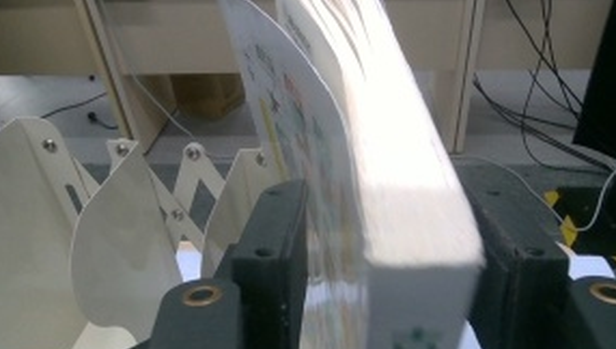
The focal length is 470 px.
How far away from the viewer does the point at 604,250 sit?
124.8 cm

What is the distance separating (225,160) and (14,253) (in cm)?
144.5

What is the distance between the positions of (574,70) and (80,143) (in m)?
1.838

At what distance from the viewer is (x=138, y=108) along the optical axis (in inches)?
69.62

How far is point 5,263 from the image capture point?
30.4cm

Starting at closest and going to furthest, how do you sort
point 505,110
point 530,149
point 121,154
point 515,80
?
point 121,154 < point 530,149 < point 505,110 < point 515,80

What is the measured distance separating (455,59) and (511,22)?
0.648ft

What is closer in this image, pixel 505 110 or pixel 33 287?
pixel 33 287

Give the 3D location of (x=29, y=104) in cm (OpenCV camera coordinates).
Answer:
(-127.4, -32.0, 223.0)

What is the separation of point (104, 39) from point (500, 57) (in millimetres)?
1275

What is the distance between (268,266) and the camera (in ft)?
0.226

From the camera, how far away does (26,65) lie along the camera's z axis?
164.4 centimetres

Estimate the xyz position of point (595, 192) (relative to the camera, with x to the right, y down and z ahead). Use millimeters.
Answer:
(913, 58, 1423)

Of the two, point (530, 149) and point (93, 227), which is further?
point (530, 149)

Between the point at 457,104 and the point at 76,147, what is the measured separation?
1.466m

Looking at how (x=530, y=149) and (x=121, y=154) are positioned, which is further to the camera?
(x=530, y=149)

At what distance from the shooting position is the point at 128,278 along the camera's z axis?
0.980 ft

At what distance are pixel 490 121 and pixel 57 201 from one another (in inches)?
70.70

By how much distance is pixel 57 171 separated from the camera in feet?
1.092

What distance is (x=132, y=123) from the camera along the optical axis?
5.718ft

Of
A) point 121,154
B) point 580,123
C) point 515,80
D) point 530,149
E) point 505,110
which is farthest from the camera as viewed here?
point 515,80

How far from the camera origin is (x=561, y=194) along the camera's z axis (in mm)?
1440

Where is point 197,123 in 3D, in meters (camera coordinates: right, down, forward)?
(-0.454, -0.207, 1.970)
